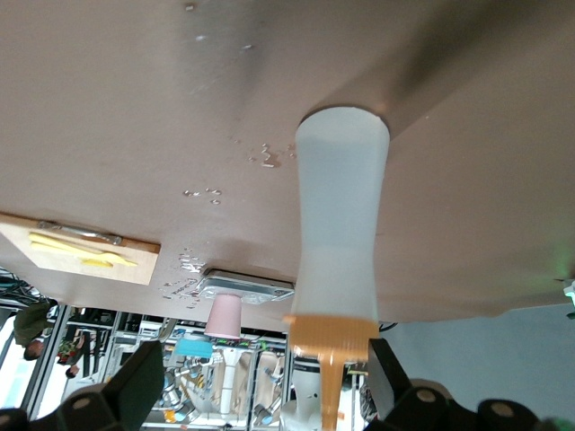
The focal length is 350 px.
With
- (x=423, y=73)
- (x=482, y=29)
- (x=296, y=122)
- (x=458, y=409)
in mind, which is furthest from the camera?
(x=296, y=122)

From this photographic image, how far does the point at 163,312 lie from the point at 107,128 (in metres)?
1.461

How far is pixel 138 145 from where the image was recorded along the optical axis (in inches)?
12.15

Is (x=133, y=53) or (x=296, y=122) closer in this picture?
(x=133, y=53)

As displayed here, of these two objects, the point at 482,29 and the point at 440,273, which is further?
the point at 440,273

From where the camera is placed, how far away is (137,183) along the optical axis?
381 mm

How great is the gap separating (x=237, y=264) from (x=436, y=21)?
0.562m

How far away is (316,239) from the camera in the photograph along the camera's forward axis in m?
0.216

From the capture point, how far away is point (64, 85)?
0.803 ft

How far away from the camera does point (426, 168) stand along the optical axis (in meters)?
0.301

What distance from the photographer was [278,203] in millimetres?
397

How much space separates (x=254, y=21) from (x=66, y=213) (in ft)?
1.447

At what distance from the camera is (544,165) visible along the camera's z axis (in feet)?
0.921

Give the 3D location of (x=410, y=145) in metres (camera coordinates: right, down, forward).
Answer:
(0.095, -0.056, 0.273)

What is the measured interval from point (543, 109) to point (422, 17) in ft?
0.376

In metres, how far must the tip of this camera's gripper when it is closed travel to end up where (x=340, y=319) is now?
0.045

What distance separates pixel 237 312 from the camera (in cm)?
73.3

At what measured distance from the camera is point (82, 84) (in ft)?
0.798

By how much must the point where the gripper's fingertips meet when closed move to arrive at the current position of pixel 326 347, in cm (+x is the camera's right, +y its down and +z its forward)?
(3.1, 1.0, 2.2)

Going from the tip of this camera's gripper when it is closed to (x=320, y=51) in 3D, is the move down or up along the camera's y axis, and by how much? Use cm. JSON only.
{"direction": "up", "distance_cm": 15.5}

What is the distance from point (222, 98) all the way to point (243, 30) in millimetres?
59

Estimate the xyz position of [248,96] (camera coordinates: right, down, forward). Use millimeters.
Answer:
(-28, -83, 239)

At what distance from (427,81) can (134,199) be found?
0.354 meters

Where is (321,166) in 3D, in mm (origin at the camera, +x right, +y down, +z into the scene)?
(21, -34, 232)

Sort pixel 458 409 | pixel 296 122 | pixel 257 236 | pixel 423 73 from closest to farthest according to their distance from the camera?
pixel 458 409
pixel 423 73
pixel 296 122
pixel 257 236

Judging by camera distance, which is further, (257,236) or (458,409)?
(257,236)

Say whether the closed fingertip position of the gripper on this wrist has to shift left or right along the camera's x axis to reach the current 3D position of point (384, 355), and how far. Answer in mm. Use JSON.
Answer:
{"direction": "right", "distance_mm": 47}
